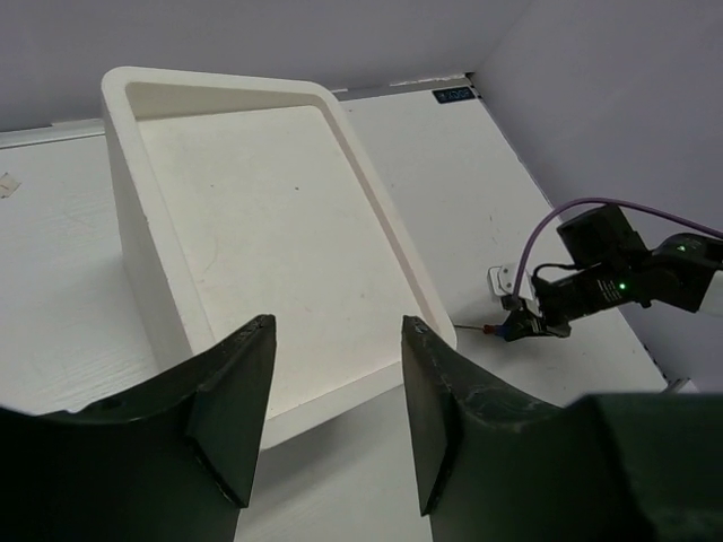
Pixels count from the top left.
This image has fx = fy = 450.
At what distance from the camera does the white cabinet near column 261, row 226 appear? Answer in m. around 0.331m
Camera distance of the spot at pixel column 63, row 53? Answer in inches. around 19.4in
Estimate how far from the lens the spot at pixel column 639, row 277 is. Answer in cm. around 48.9cm
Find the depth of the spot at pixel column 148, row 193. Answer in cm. around 27.1cm
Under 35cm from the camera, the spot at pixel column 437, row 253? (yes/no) no
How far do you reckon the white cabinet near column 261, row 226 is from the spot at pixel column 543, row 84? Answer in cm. around 77.7cm
